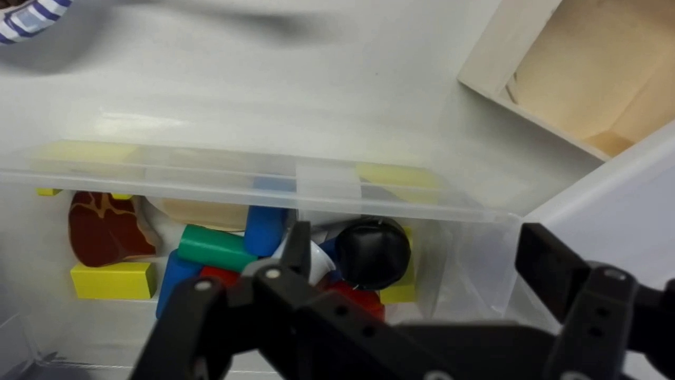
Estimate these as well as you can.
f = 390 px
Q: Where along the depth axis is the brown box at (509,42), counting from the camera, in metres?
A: 0.235 metres
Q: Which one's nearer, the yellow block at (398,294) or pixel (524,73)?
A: pixel (524,73)
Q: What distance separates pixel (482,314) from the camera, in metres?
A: 0.243 metres
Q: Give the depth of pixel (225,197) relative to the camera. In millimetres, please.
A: 181 millimetres
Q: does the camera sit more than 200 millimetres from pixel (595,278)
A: no
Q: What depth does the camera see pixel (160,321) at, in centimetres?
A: 9.4 centimetres
